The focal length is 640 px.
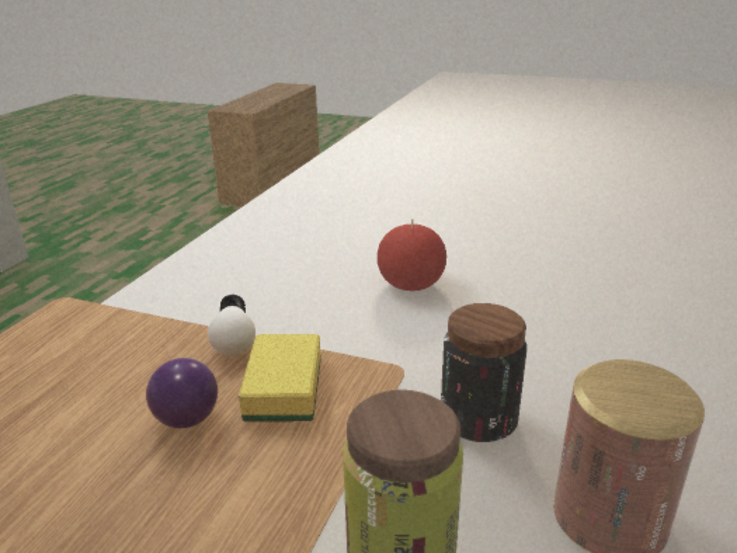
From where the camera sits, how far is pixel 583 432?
1.268ft

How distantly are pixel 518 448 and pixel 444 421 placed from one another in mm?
178

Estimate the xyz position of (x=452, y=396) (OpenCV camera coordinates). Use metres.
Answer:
(0.065, 0.093, 0.497)

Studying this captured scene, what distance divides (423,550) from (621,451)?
0.414ft

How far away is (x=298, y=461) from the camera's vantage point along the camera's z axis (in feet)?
1.61

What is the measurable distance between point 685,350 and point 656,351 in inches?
1.13

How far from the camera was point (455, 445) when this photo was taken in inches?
13.32

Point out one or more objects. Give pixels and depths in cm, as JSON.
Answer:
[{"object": "ball", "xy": [181, 393], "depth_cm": 49.5}, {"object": "can", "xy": [625, 458], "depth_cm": 37.0}, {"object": "sponge", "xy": [281, 378], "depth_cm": 53.8}, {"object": "jar", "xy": [485, 369], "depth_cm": 47.0}]

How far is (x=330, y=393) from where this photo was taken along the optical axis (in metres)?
0.56

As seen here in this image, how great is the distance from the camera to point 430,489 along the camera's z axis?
0.33 metres

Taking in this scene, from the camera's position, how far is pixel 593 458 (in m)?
0.38

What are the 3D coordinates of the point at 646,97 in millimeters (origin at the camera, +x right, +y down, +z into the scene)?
(667, -430, 1556)

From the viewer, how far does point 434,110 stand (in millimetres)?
1481

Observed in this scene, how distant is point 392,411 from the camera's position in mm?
359

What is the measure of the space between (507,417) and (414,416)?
0.17 meters
